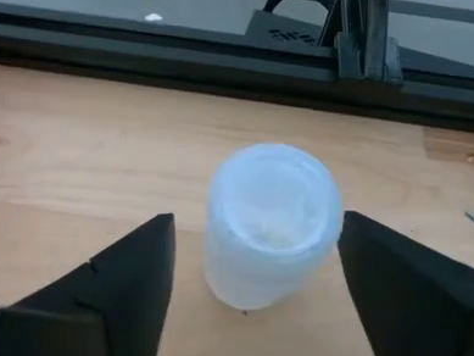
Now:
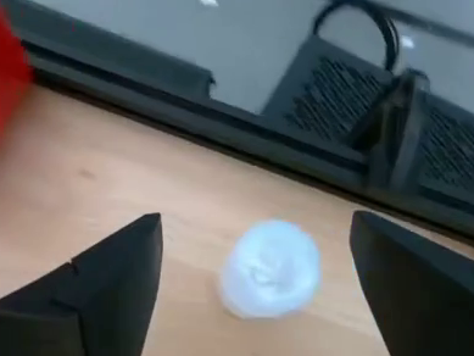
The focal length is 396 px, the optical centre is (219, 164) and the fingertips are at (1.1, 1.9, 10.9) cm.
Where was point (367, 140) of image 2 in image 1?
[330, 34]
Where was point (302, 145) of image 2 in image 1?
[255, 51]
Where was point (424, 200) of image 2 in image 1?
[407, 85]
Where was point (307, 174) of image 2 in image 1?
[269, 88]
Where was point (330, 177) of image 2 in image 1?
[296, 80]
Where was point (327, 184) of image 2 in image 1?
[295, 95]
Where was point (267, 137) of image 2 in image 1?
[213, 50]
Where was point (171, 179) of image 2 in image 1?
[107, 128]
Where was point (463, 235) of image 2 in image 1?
[461, 120]
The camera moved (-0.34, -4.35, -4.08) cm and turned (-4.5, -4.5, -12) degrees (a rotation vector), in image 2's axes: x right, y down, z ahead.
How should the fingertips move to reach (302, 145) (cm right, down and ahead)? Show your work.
Match in image 1: (255, 51)
Lens distortion: small
Corrected for the turn = (255, 51) rotated by (4.5, 4.5, 12) degrees = (315, 29)
Parallax in y = 29 − 145 = -116 px
Pixels from centre = 29 − 164 = -135 px
Depth = (focal length × move down − pixels from centre × move ahead) / parallax = (396 × (-4.35) − (-135) × (-4.08)) / (-116) = (-1722.6 − 550.8) / (-116) = -2273.4 / (-116) = 19.6 cm
Right of the camera = (x − centre x) × depth / focal length = (302 − 219) × 19.6 / 396 = 4.1 cm
Down from the camera = (y − centre y) × depth / focal length = (145 − 164) × 19.6 / 396 = -0.9 cm
From the fingertips = (right, down, depth) − fingertips = (4.1, -0.9, 19.6) − (1.1, 1.9, 10.9) = (3.0, -2.8, 8.7) cm
Between the fingers? no
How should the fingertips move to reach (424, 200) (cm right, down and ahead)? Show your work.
Match in image 1: (407, 85)
Lens distortion: small
Corrected for the turn = (407, 85) rotated by (4.5, 4.5, 12) degrees = (466, 95)
Parallax in y = 95 − 200 = -105 px
Pixels from centre = 95 − 164 = -69 px
Depth = (focal length × move down − pixels from centre × move ahead) / parallax = (396 × (-4.35) − (-69) × (-4.08)) / (-105) = (-1722.6 − 281.52) / (-105) = -2004.12 / (-105) = 19.1 cm
Right of the camera = (x − centre x) × depth / focal length = (424 − 219) × 19.1 / 396 = 9.9 cm
Down from the camera = (y − centre y) × depth / focal length = (200 − 164) × 19.1 / 396 = 1.7 cm
From the fingertips = (right, down, depth) − fingertips = (9.9, 1.7, 19.1) − (1.1, 1.9, 10.9) = (8.8, -0.2, 8.2) cm
Between the fingers? no
